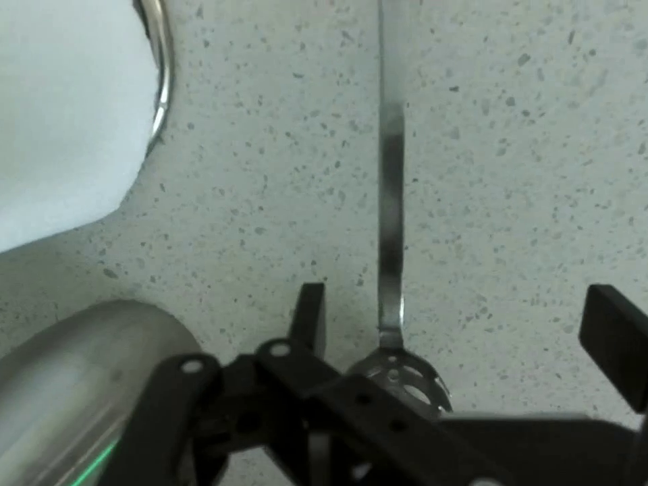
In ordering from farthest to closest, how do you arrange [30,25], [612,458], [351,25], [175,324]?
1. [175,324]
2. [351,25]
3. [30,25]
4. [612,458]

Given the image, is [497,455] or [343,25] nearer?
[497,455]

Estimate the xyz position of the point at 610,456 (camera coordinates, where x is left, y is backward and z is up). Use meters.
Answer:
(-0.050, -0.083, -0.037)

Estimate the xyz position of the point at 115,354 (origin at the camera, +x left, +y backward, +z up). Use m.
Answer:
(0.085, -0.210, -0.046)

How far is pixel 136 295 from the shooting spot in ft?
0.826

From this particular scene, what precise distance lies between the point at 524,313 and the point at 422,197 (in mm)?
71

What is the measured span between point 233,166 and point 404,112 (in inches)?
3.07

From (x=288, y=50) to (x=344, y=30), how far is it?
2.4 cm

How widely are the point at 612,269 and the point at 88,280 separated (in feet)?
0.805

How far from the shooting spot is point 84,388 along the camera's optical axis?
193 millimetres

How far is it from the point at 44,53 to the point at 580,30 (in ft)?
0.594

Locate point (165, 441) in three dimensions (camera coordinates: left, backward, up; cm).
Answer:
(2.8, -8.9, -3.5)

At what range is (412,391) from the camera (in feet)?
0.721

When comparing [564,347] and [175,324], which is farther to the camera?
[175,324]

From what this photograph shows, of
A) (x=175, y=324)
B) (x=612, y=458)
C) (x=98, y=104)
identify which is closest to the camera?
(x=612, y=458)

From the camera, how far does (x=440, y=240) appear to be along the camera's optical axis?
8.45 inches

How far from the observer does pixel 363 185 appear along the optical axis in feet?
0.699

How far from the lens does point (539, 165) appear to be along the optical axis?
198 mm

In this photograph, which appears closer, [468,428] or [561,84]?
[468,428]

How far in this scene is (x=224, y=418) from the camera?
11.3 cm

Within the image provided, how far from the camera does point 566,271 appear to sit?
0.209 m

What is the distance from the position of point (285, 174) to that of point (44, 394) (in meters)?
0.123

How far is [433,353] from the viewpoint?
0.232m
